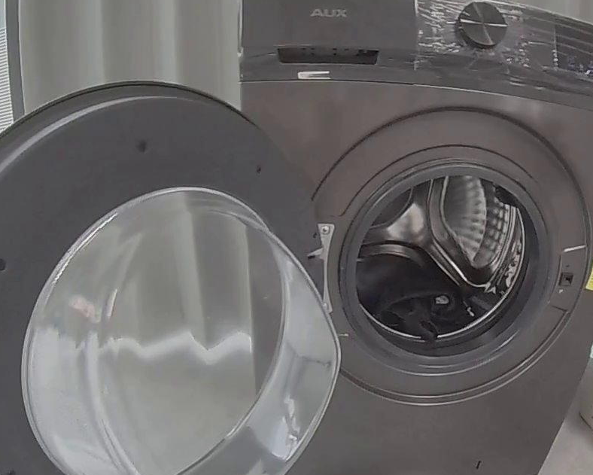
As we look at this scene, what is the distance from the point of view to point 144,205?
286 mm

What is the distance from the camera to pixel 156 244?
287 millimetres

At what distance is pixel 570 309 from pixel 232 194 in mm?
543

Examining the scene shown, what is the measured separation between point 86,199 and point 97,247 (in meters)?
0.034

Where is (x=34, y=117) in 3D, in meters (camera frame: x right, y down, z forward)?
(-0.173, -0.087, 0.232)

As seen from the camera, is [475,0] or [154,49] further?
[154,49]

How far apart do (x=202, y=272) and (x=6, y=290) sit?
5.94 inches

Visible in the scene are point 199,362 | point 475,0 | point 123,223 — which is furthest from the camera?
point 475,0

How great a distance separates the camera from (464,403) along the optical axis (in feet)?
1.920

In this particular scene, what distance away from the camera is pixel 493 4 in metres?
0.435

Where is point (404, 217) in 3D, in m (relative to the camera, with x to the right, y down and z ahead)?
(0.222, -0.044, 0.799)

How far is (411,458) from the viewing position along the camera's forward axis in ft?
2.045

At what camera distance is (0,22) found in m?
1.012

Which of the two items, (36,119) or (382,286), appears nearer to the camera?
(36,119)

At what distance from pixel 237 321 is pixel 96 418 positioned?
0.506 ft

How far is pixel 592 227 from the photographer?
49.7 cm

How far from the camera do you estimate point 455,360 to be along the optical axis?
0.572 meters

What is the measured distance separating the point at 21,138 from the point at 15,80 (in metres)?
1.102

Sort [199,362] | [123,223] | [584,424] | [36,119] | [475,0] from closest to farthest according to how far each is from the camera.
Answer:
[36,119] → [123,223] → [199,362] → [475,0] → [584,424]

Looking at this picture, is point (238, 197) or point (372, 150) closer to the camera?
point (238, 197)

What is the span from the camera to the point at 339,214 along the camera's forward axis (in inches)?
20.70

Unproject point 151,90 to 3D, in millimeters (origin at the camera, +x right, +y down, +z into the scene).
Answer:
(-109, -115, 287)

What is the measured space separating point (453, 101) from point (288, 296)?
320mm
